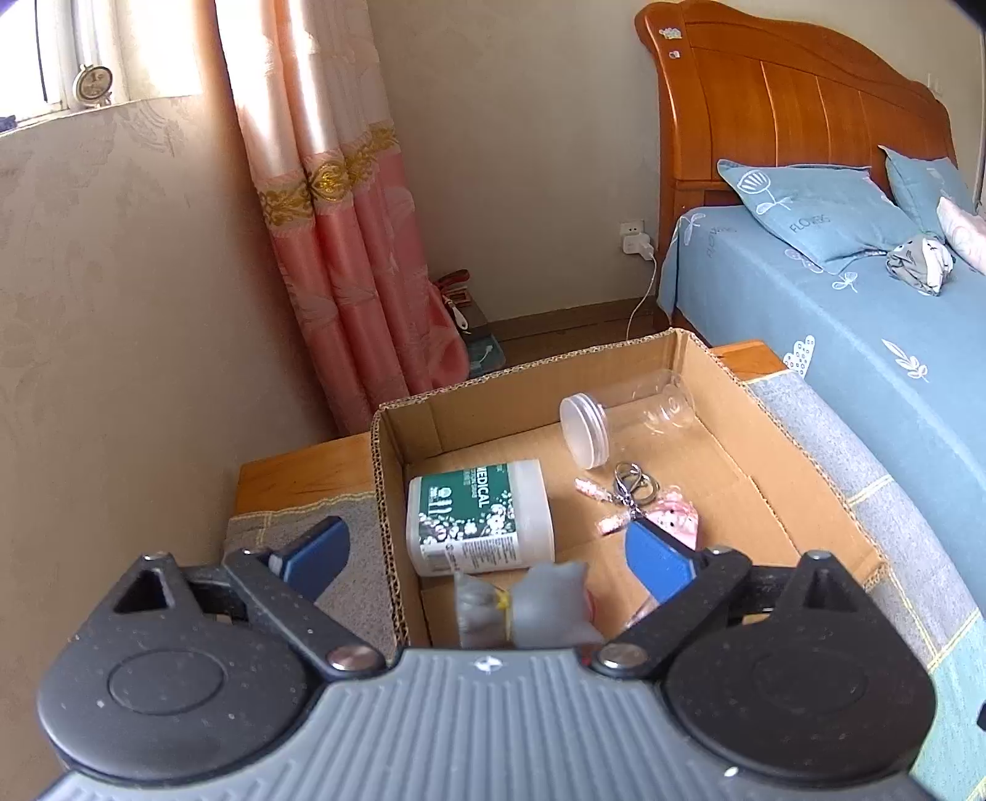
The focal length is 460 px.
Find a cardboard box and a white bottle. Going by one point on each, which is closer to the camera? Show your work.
Cardboard box: pixel (761, 496), depth ≈ 27.9 cm
White bottle: pixel (484, 518), depth ≈ 25.1 cm
Depths: 25.1 < 27.9
Closer to the camera: white bottle
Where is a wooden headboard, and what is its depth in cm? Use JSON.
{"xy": [751, 90], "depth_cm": 88.1}
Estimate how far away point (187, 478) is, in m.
0.31
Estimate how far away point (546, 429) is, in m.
0.37
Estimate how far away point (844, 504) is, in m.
0.20
